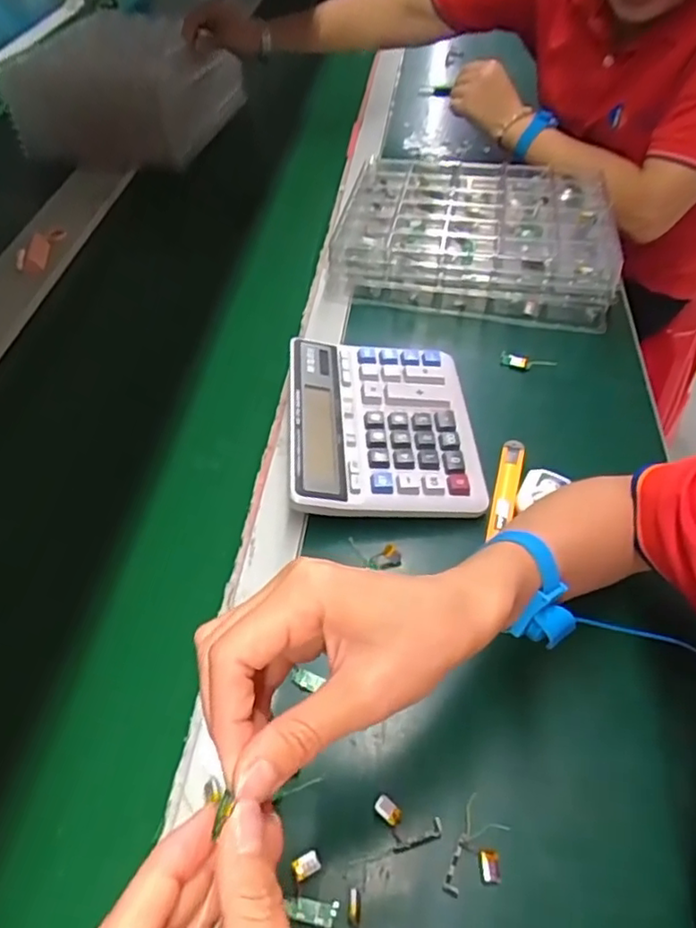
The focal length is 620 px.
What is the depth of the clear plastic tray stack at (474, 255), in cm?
72.6
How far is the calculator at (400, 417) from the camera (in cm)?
53.4
